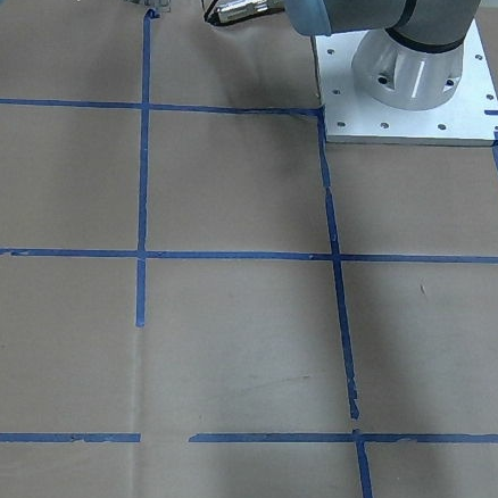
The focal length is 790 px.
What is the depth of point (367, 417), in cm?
87.4
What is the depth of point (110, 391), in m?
0.88
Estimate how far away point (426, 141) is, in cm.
108.3
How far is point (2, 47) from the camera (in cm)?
114.1
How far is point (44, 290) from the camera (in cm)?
94.1
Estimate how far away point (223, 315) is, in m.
0.94
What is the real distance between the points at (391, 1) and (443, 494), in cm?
57.3
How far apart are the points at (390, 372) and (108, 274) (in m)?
0.35
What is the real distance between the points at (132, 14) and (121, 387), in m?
0.60
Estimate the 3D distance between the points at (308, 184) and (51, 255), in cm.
34.6
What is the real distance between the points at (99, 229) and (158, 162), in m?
0.13
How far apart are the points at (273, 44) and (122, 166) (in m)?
0.31
